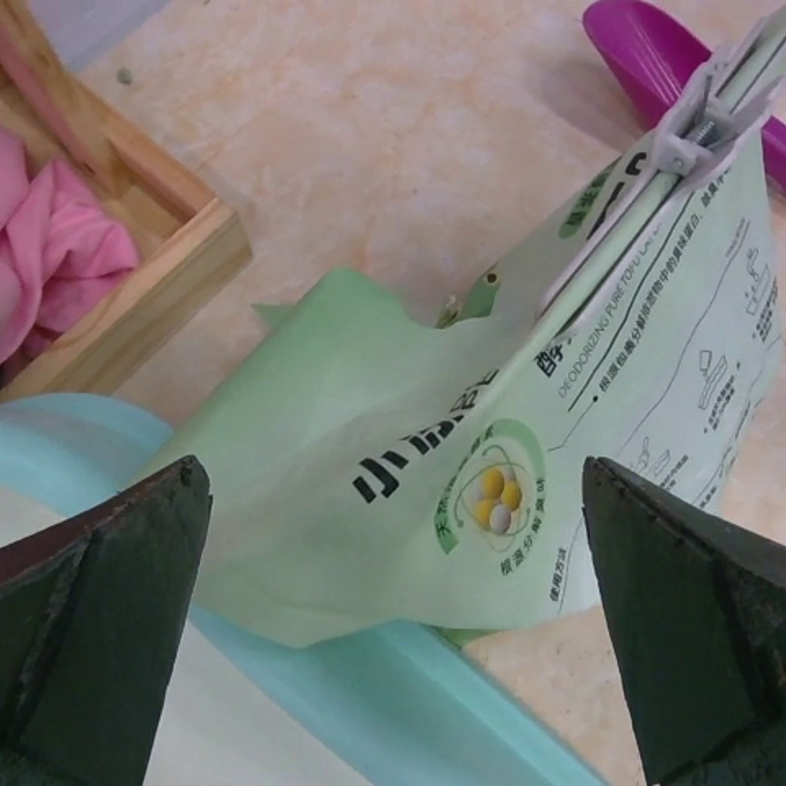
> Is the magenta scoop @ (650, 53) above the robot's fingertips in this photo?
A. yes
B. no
A
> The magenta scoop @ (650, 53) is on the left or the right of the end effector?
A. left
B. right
B
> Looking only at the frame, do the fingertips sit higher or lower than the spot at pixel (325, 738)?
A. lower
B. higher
B
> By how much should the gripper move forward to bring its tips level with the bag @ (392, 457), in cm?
1.1 cm.
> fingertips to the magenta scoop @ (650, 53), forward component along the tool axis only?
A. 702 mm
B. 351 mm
B
